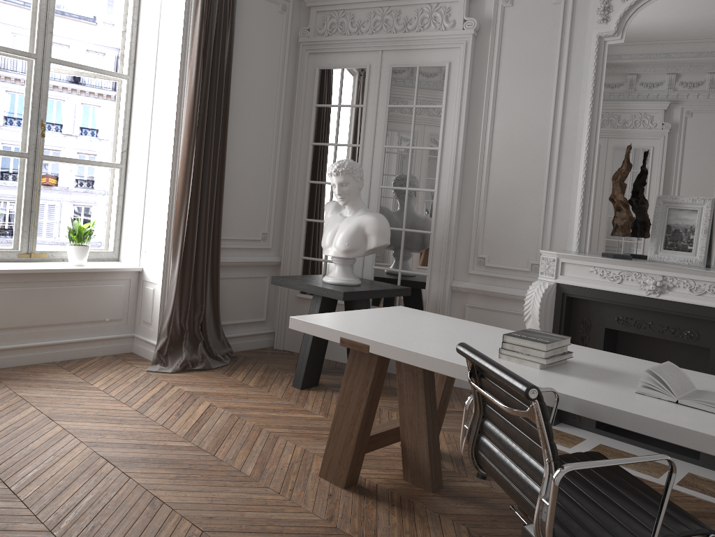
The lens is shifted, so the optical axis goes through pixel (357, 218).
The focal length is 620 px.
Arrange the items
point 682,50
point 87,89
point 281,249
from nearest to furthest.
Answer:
point 682,50, point 281,249, point 87,89

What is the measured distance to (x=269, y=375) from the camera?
15.2 ft

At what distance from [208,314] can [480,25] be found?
10.2 ft

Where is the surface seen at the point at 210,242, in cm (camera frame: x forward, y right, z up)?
(484, -115, -19)

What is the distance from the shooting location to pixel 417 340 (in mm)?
2777

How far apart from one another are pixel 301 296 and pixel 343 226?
1.16 m

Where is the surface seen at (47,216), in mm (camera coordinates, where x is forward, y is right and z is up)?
(7391, -3717, 23)

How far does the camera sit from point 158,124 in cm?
489

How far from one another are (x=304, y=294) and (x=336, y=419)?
251 centimetres

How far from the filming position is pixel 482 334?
3.06 metres

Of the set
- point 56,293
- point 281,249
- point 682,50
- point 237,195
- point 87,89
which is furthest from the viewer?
point 87,89

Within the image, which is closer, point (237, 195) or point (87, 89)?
point (237, 195)

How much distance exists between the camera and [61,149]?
743 cm

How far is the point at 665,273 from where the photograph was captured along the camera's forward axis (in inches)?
143

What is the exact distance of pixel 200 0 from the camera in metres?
4.67

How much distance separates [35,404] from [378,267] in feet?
8.58

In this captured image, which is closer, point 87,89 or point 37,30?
point 37,30

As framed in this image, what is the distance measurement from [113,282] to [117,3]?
14.5 feet

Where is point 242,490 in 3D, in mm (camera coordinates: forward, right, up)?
(2797, -521, -1232)

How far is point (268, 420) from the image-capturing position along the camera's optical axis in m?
3.71

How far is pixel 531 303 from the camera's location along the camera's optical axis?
4.08m

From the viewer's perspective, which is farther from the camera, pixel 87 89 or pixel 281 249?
pixel 87 89

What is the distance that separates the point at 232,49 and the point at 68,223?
154 inches
